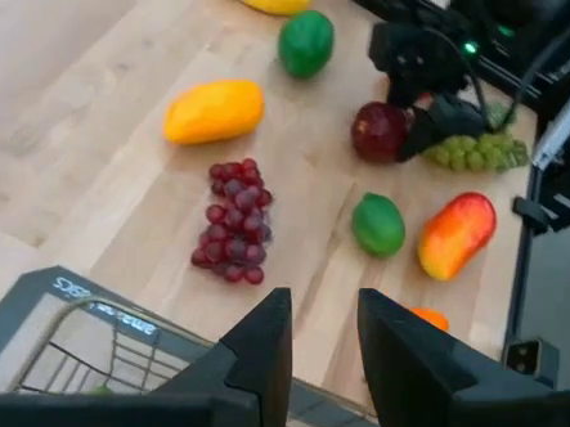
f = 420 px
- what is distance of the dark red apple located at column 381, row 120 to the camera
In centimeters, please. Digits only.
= 47
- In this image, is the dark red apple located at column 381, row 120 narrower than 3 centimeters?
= nope
